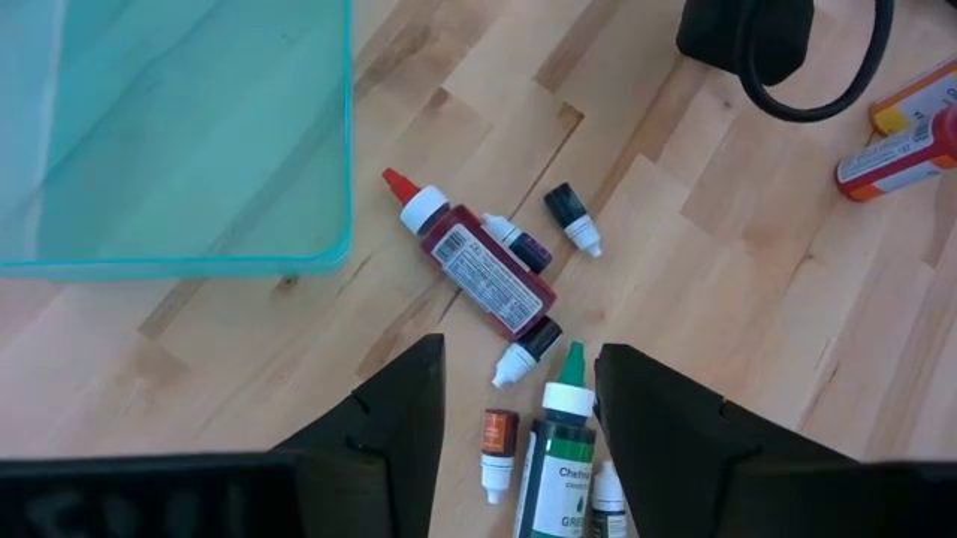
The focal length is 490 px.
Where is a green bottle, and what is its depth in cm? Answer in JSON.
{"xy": [557, 475], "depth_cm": 24.3}
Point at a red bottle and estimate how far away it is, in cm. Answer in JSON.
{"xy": [510, 292], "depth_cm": 25.9}
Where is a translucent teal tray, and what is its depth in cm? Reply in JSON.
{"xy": [177, 97], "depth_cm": 28.8}
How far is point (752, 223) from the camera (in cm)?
32.7
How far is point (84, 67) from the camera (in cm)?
28.3
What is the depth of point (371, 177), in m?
0.295
